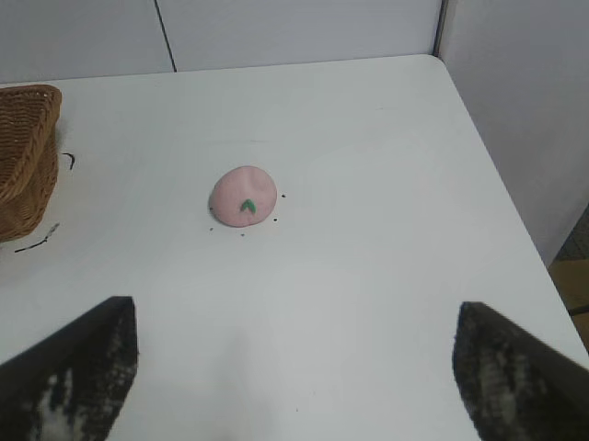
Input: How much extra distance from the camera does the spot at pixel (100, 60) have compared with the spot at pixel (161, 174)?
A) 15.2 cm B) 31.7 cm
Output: A)
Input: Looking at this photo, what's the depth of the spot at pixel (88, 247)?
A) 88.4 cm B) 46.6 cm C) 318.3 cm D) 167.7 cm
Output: B)
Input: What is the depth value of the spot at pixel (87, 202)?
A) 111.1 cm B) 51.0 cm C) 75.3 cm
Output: B)
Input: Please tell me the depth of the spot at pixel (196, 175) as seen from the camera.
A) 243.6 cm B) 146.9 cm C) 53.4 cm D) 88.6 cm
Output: C)
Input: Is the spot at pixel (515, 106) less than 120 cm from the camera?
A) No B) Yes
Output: B)
